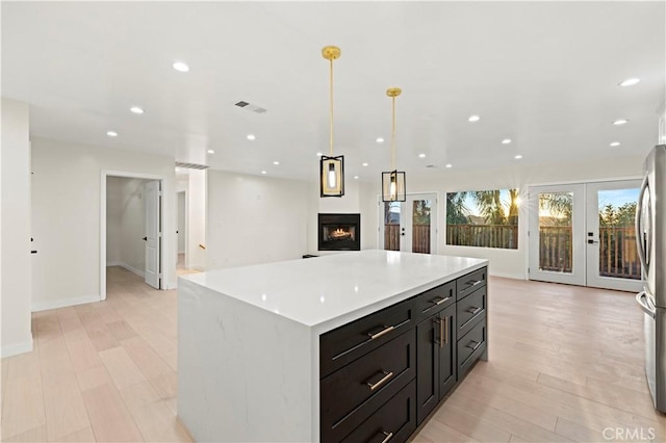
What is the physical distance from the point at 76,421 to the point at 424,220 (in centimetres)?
732

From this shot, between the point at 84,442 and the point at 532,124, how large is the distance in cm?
495

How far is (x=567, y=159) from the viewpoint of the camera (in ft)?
18.5

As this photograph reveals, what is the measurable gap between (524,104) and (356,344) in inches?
120

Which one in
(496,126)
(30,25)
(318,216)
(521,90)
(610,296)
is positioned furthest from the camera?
(318,216)

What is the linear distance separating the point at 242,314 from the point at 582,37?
260 cm

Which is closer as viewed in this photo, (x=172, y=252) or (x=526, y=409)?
(x=526, y=409)

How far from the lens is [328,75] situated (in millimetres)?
2412

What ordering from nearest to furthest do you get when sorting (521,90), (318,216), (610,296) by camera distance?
(521,90), (610,296), (318,216)

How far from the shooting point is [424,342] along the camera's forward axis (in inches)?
70.2

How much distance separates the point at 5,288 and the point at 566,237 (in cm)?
834

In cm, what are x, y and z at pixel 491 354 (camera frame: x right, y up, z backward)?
(153, -128, -289)

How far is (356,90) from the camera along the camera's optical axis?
2.68m

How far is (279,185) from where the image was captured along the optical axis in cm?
811

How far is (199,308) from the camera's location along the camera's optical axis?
65.9 inches

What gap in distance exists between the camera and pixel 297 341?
3.65ft

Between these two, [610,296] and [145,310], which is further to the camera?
[610,296]

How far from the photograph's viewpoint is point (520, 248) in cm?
643

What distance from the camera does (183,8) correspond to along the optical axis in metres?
1.65

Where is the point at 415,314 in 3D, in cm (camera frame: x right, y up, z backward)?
(47, -53, -170)

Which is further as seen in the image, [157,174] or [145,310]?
[157,174]

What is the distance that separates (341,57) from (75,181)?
4.57 m

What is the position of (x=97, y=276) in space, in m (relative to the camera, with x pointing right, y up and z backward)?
(-3.65, -0.85, -4.64)
